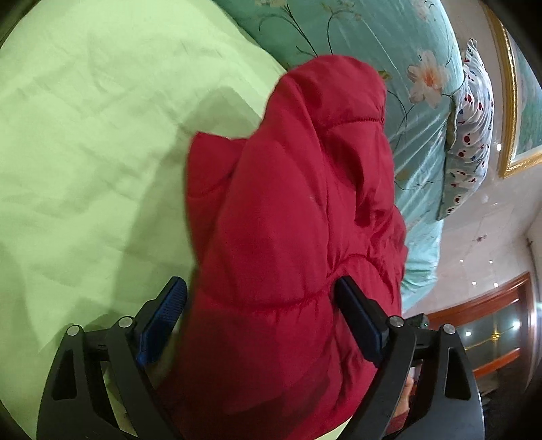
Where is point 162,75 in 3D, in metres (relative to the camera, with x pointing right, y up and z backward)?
(-0.074, 0.109, -0.114)

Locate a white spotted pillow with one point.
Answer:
[471, 128]

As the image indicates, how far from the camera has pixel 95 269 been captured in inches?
2.94

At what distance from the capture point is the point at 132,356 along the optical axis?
4.9 cm

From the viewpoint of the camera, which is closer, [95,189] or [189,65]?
[95,189]

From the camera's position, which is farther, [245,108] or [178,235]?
[245,108]

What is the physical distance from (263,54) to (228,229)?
259 millimetres

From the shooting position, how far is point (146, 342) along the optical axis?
0.061 metres

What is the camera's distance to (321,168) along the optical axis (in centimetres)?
9.2

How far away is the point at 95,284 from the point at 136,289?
2.3cm

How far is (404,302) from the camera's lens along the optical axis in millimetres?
905

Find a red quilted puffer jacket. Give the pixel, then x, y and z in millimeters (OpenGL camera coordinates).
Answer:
(291,216), at (11, 2, -77)

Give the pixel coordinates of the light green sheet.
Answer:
(84, 142)

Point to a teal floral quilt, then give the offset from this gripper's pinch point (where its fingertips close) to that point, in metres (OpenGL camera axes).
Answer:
(389, 68), offset (0.181, 0.255, -0.065)

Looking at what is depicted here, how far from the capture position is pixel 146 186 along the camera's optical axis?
0.106 meters

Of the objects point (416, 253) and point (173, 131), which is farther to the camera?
point (416, 253)

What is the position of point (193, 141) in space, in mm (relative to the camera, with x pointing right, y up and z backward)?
(-46, 55, -129)

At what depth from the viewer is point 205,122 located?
0.474 feet

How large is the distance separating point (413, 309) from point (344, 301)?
2.018 meters

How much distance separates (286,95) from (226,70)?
0.111 m

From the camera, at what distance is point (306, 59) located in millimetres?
218
